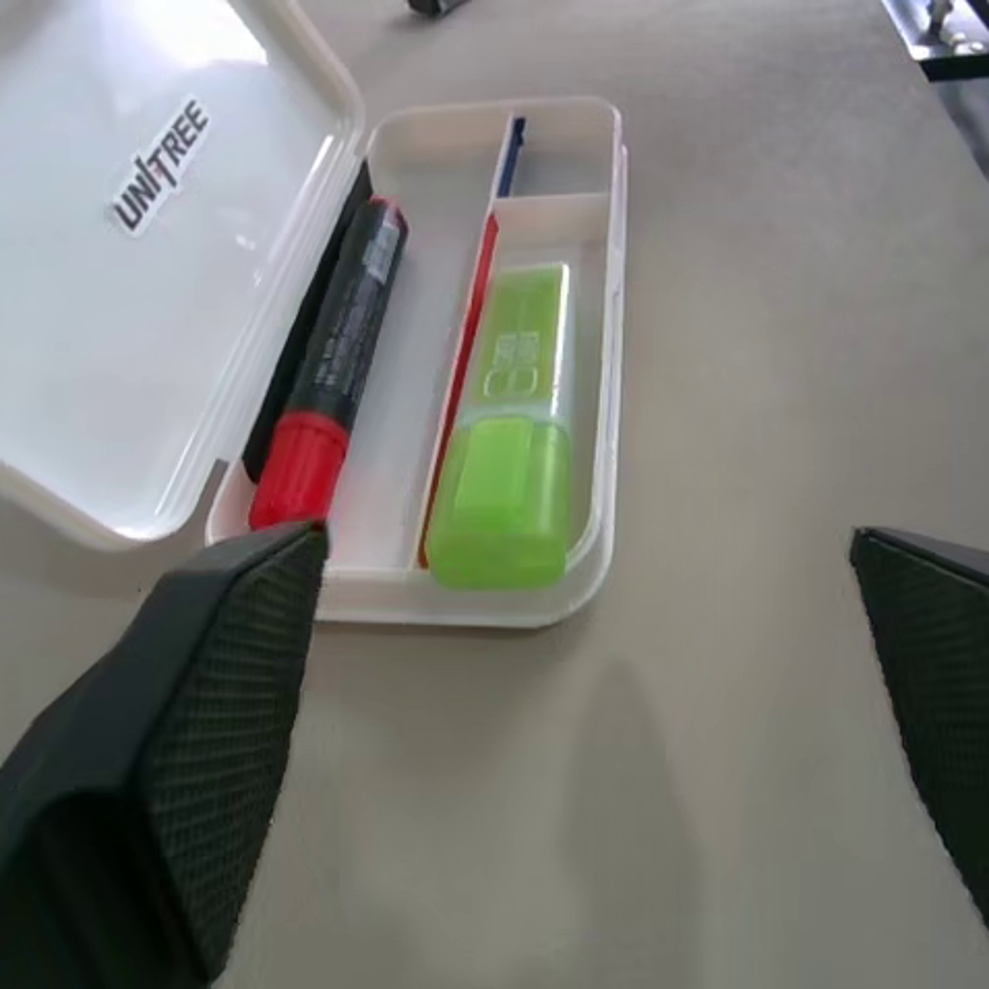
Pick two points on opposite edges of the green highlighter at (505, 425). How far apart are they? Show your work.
Physical size ~ 2.5 cm
Edge pixels: (455, 425), (569, 427)
Apparent size = sqrt((569 - 455)**2 + (427 - 425)**2) = 114 px
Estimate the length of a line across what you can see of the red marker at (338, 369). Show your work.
Physical size ~ 1.5 cm
Edge pixels: (305, 359), (364, 377)
Apparent size = sqrt((364 - 305)**2 + (377 - 359)**2) = 62 px
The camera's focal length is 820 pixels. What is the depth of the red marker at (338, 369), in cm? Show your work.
Depth = focal length * physical size / apparent size = 820 * 1.5 / 62 = 19.8 cm
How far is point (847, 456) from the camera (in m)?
0.191
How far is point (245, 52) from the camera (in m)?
0.244
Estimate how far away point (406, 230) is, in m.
0.248
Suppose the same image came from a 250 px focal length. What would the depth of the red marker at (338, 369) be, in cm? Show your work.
Depth = focal length * physical size / apparent size = 250 * 1.5 / 62 = 6.0 cm
